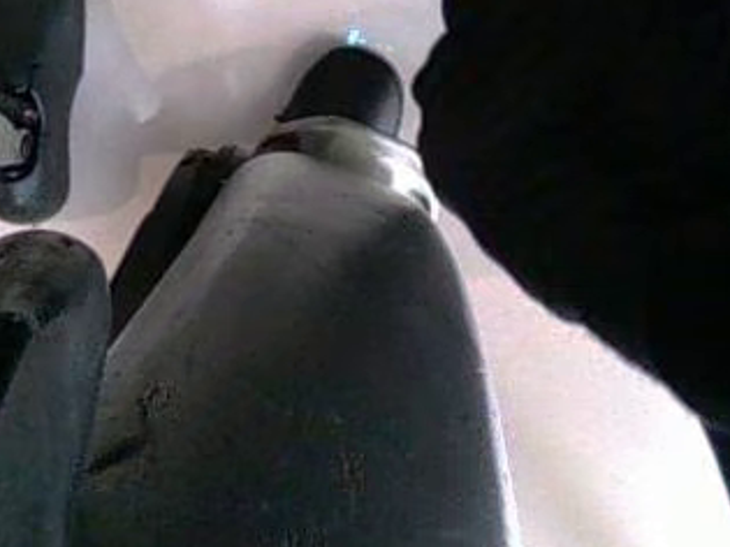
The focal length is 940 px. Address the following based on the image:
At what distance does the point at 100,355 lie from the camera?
8.2cm

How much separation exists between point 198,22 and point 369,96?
0.407 feet

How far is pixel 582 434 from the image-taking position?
0.646 metres

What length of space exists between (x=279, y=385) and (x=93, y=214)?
0.527m

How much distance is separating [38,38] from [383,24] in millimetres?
204

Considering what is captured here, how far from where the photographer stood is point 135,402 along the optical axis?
115 mm

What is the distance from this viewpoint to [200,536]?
9.6 centimetres

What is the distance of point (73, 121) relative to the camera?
0.593 m

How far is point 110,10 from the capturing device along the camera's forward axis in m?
0.562

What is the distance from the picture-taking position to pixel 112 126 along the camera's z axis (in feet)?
1.949

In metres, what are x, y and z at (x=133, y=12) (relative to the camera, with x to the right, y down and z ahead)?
(-0.144, -0.162, 0.563)

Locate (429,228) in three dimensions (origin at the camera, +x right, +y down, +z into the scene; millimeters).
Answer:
(12, -9, 181)

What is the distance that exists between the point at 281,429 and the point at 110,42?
1.670ft

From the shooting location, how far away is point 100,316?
83 mm

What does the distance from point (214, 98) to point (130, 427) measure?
0.493 meters

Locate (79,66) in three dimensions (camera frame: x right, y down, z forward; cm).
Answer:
(-17.8, -12.9, 56.4)

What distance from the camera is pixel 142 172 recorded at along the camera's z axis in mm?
603
